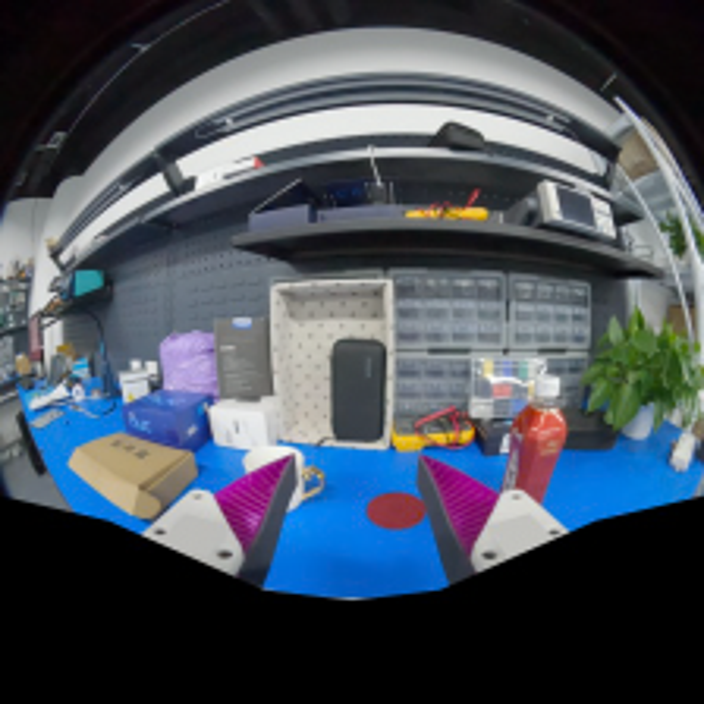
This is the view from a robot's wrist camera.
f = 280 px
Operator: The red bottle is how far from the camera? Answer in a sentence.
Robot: The red bottle appears at a camera distance of 21.3 centimeters.
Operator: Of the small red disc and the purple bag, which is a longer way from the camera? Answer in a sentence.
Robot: Of the two, the small red disc and the purple bag, the farther is the purple bag.
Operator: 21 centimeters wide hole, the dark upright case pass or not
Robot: yep
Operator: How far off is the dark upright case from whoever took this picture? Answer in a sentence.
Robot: From the lens, the dark upright case is about 55.0 centimeters away.
